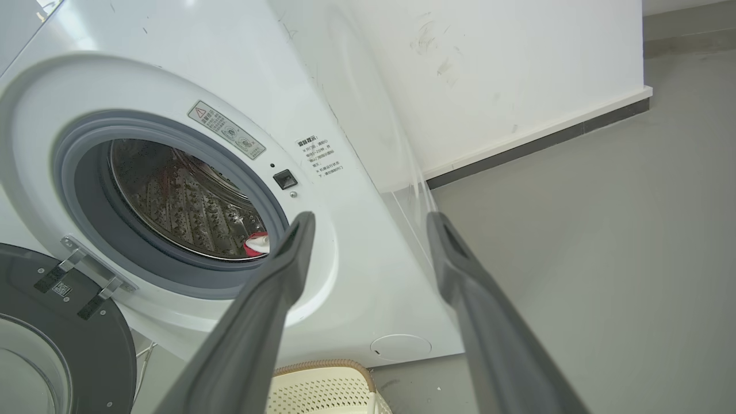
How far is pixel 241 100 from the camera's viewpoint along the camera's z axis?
270 mm

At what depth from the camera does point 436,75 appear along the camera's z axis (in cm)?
78.9

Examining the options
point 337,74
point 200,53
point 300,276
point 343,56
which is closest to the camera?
point 300,276

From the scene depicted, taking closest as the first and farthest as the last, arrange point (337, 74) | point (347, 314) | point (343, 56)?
point (337, 74), point (343, 56), point (347, 314)

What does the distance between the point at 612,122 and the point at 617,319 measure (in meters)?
0.64

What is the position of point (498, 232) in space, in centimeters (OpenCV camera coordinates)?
(34.8, 7.8, 73.8)

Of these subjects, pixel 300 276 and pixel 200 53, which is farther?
pixel 200 53

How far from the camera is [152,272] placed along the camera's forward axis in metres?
0.48

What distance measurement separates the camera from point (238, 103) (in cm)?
27.2

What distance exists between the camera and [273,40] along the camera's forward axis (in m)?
0.24

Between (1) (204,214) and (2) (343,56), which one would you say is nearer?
(2) (343,56)

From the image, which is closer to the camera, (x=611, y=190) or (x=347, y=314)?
(x=347, y=314)

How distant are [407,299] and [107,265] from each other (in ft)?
1.67

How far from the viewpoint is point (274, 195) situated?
1.180 feet

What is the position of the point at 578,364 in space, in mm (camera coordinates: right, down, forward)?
(355, 271, 455)

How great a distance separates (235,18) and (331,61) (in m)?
0.12

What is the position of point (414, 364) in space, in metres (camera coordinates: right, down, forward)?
(0.100, 0.336, 0.582)

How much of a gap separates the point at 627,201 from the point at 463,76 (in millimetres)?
503

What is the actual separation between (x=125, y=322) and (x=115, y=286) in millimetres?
68

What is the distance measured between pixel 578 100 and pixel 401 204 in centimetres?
73.3

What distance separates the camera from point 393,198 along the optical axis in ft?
1.25

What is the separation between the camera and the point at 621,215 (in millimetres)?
607

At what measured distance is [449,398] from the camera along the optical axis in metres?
0.51
